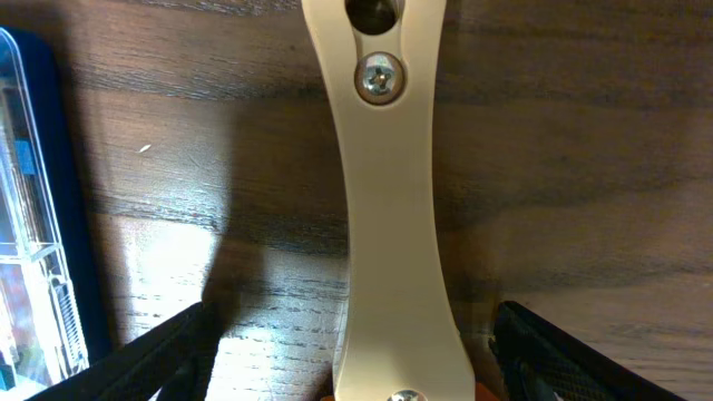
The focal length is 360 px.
(1) Does the cream handle lie left or right of the jaws?
A: left B: right
Solution: B
